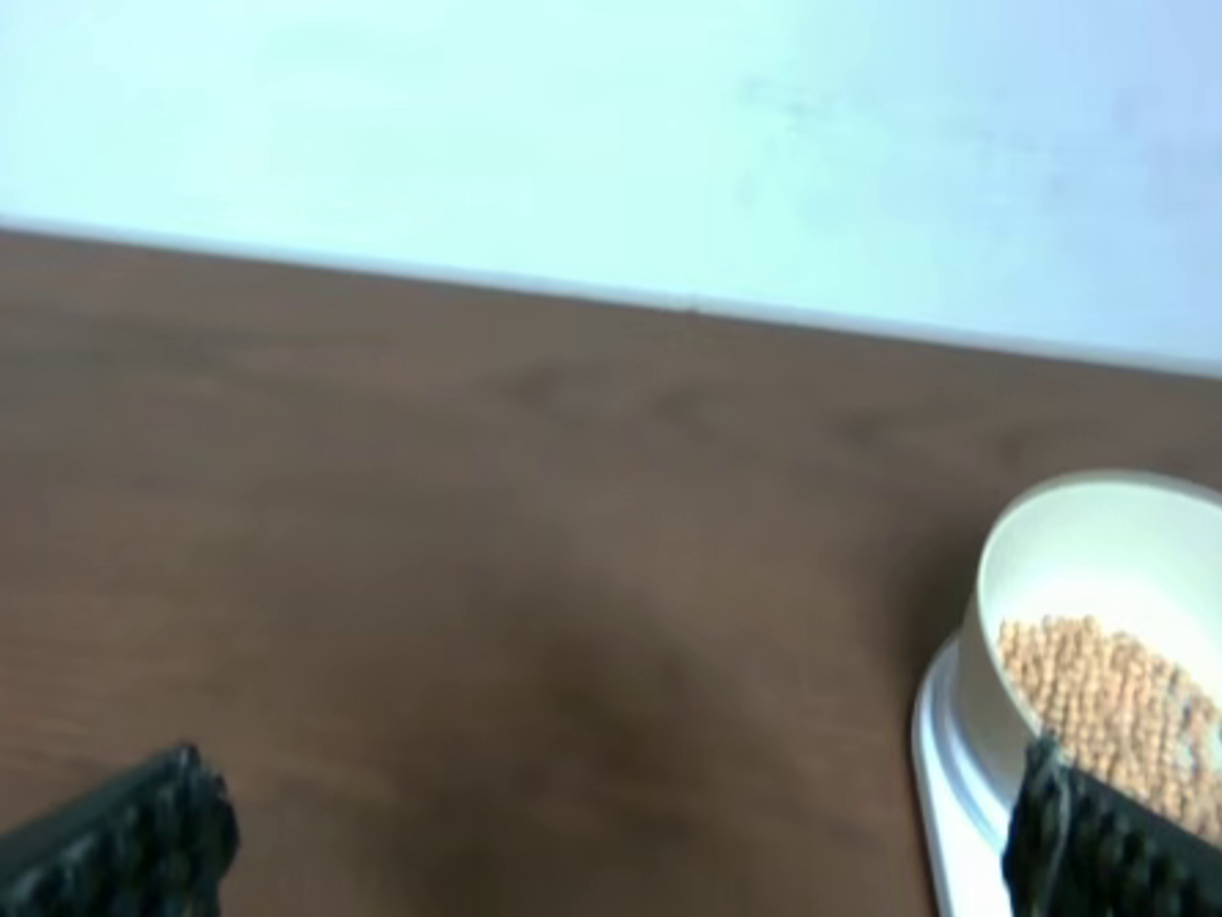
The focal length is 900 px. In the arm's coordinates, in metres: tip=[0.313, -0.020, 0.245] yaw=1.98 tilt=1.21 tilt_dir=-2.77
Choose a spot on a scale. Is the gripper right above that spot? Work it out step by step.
Scale: pixel (965, 814)
Going straight down, the gripper lands: below the picture
Error right in the picture ≈ 0.158 m
Error up in the picture ≈ 0.106 m
Picture right, in the arm's axes = (cos(yaw), sin(yaw)) = (cos(1.98), sin(1.98)) = (-0.398, 0.917)
Picture up, in the arm's axes = (-sin(yaw), cos(yaw)) = (-0.917, -0.398)
Move = error right × picture right + error up × picture up = 0.158 × (-0.398, 0.917) + 0.106 × (-0.917, -0.398) = (-0.160, 0.103) m
Goal = tip + move = (0.313, -0.020) + (-0.160, 0.103) = (0.153, 0.083) m
Length of the move = √((-0.160)² + 0.103²) = 0.190 m
Lined up (within 0.02 m)? 0.190 ≥ 0.02, so no
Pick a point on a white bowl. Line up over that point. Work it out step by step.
White bowl: pixel (1135, 550)
Going straight down, the gripper lands: below the picture
Error right in the picture ≈ 0.238 m
Error up in the picture ≈ 0.202 m
Picture right, in the arm's axes = (cos(yaw), sin(yaw)) = (cos(1.98), sin(1.98)) = (-0.398, 0.917)
Picture up, in the arm's axes = (-sin(yaw), cos(yaw)) = (-0.917, -0.398)
Move = error right × picture right + error up × picture up = 0.238 × (-0.398, 0.917) + 0.202 × (-0.917, -0.398) = (-0.280, 0.138) m
Goal = tip + move = (0.313, -0.020) + (-0.280, 0.138) = (0.033, 0.118) m
Length of the move = √((-0.280)² + 0.138²) = 0.312 m
Lined up before moving (within 0.02 m)? 0.312 ≥ 0.02, so no
